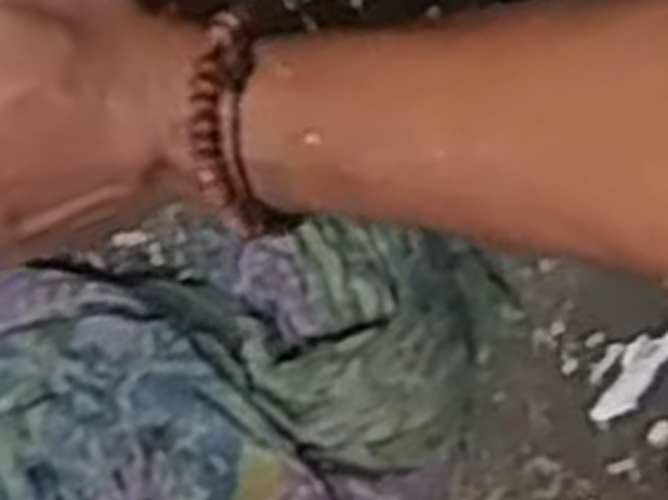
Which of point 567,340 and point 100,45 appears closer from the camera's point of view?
point 100,45

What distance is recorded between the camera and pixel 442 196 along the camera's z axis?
1.465ft

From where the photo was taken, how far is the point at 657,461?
2.086 ft

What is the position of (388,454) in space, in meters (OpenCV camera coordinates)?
(0.018, 0.070, 0.595)

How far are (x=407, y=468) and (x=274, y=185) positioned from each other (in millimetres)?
162

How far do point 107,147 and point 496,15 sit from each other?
0.388 feet

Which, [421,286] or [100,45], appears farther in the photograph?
[421,286]

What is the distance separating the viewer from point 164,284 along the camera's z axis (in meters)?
0.62

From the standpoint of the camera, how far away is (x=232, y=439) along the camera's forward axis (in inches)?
22.63

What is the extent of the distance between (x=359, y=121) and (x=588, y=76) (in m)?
0.07

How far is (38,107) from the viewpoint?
0.47 metres

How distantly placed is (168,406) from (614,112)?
22.9 centimetres

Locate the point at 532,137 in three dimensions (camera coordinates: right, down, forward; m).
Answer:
(0.048, -0.027, 0.420)

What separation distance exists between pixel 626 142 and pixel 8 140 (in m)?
0.17

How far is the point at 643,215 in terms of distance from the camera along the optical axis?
0.40 m

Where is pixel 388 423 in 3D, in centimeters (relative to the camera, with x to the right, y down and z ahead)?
(1.8, 5.9, 59.4)

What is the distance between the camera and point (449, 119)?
1.430ft

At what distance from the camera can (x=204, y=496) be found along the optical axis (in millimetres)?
580

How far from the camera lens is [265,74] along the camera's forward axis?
46.6 centimetres
